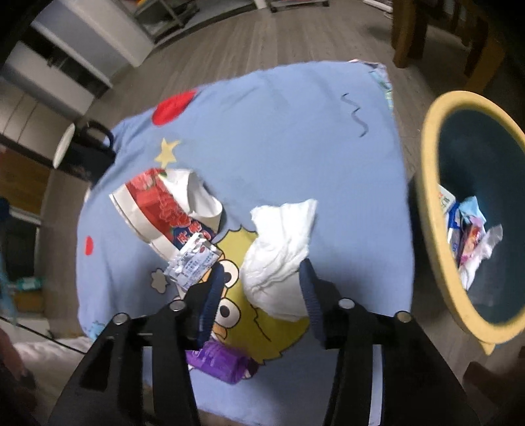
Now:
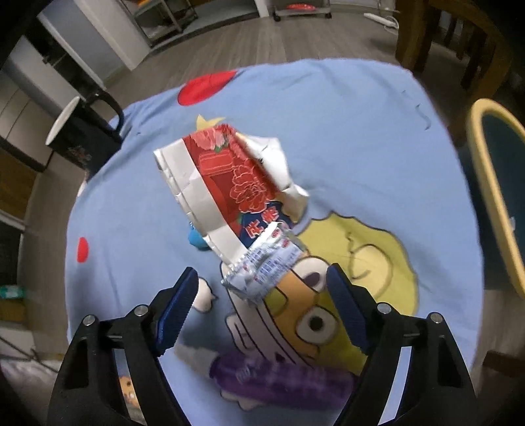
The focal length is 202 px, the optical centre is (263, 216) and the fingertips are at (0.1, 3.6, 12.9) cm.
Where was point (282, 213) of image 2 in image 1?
[204, 225]
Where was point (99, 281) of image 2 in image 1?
[100, 270]
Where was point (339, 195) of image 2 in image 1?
[246, 213]
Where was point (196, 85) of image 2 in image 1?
[165, 107]
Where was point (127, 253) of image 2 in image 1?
[118, 249]
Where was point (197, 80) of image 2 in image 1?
[165, 102]
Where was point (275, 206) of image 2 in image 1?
[198, 221]
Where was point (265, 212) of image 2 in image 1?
[190, 226]
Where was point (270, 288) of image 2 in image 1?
[195, 280]
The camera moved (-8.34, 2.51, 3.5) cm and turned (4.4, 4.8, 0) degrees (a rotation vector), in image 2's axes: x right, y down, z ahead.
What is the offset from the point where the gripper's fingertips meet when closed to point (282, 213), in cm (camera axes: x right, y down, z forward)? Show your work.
In image 1: (204, 225)
Lens distortion: small
Corrected for the turn = (204, 225) rotated by (-4.4, -4.8, 0) degrees = (185, 241)
Disparity in x = 185 - 282 = -97 px
Pixels from centre = 185 - 263 = -78 px
Depth = (focal length * move right - pixels from centre * move ahead) / disparity = (202 * (-8.34) - (-78) * 3.5) / (-97) = (-1684.68 - (-273)) / (-97) = -1411.68 / (-97) = 14.6 cm
Right of the camera = (x - centre x) * depth / focal length = (282 - 263) * 14.6 / 202 = 1.4 cm
Down from the camera = (y - centre y) * depth / focal length = (213 - 216) * 14.6 / 202 = -0.2 cm
From the fingertips = (right, down, depth) - fingertips = (1.4, -0.2, 14.6) - (0.1, 3.6, 12.9) = (1.3, -3.8, 1.7) cm
If I closed now, would that point be between the fingertips? no
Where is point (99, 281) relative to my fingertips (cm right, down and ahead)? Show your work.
In image 1: (100, 270)
Lens distortion: too large to triangulate
Depth ~ 17.2 cm
Right of the camera ~ -19.6 cm
Down from the camera ~ 7.8 cm
From the fingertips = (right, down, depth) - fingertips = (-19.6, 7.8, 17.2) - (0.1, 3.6, 12.9) = (-19.7, 4.2, 4.3) cm
If I closed now, would that point be between the fingertips? no
